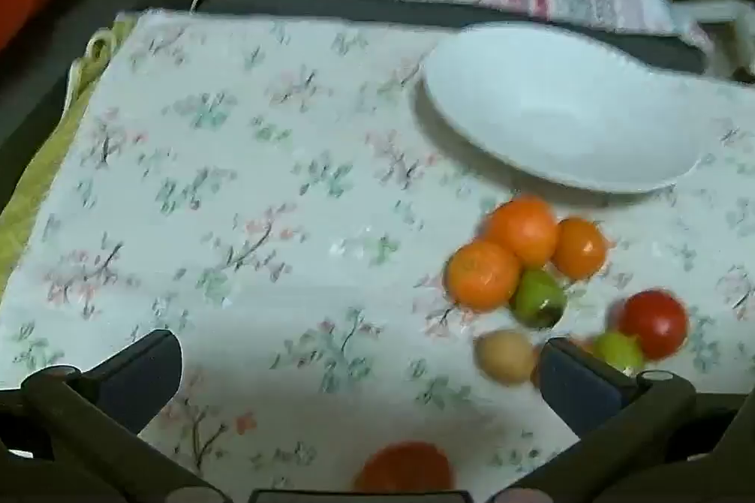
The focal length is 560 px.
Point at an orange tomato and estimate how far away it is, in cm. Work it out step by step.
Pixel: (524, 227)
Edges: (497, 208), (555, 247)
Apparent size = √((555 − 497)² + (247 − 208)²) = 70 px
True size ≈ 3.4 cm
Depth = focal length × true size ÷ apparent size = 560 × 3.4 ÷ 70 = 27.2 cm
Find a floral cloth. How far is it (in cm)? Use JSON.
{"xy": [262, 189], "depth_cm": 34.2}
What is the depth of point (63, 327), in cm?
26.8
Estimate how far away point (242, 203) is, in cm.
33.4
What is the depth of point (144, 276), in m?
0.29
